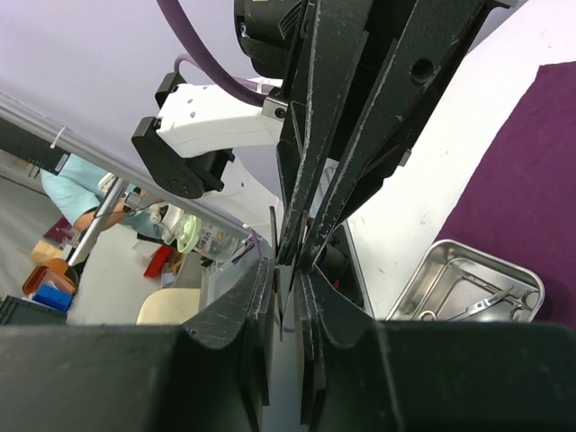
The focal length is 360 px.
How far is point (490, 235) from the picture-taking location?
18.78 inches

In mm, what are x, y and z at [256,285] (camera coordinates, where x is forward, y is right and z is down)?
(105, -9, 21)

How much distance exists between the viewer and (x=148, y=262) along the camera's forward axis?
276.4 centimetres

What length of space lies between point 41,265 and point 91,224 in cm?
162.9

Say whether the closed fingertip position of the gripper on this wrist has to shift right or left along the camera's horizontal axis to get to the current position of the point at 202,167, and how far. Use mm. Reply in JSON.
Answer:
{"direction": "left", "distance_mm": 96}

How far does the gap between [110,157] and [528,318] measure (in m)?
0.794

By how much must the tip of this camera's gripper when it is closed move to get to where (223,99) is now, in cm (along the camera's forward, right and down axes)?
(18.2, -5.6, -12.7)

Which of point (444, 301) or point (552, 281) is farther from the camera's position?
point (444, 301)

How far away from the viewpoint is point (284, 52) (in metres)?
0.238

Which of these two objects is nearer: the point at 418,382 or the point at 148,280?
the point at 418,382

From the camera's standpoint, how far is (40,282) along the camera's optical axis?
84.45 inches

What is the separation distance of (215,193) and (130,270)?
2466 mm

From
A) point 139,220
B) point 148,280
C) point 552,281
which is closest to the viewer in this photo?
point 552,281

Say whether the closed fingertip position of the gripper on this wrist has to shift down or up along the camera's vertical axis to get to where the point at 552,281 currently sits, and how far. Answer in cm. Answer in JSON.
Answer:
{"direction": "down", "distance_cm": 5.7}

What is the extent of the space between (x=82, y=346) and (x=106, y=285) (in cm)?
273.9

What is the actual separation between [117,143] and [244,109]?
22.27 inches

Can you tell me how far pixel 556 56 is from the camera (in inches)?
20.63

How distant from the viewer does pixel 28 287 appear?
209.5 centimetres

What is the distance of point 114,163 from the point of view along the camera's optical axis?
0.772m

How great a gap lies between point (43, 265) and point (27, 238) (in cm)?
32.5

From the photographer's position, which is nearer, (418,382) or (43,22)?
(418,382)

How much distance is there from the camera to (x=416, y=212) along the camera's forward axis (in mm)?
598

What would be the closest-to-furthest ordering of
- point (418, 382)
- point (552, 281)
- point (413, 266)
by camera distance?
point (418, 382) < point (552, 281) < point (413, 266)

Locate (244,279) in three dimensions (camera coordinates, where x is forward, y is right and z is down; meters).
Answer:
(0.112, -0.013, 0.020)

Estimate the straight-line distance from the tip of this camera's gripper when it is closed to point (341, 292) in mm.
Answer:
527

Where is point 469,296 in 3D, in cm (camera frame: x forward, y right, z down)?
(46.1, 24.0, 10.7)

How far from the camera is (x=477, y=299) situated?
0.451 m
